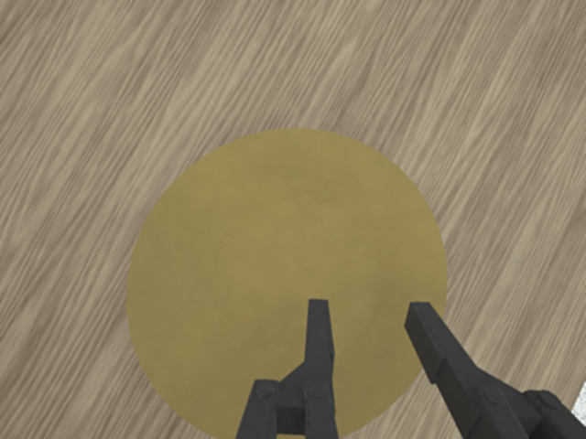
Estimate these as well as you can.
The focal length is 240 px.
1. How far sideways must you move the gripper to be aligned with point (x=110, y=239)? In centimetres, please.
left 12.4
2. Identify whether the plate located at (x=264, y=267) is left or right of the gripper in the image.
left
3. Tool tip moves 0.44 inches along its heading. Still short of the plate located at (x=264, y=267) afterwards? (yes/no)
yes
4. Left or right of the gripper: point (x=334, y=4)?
left
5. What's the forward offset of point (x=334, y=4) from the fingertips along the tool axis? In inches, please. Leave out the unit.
3.6
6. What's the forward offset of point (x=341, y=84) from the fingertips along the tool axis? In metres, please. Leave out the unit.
0.076
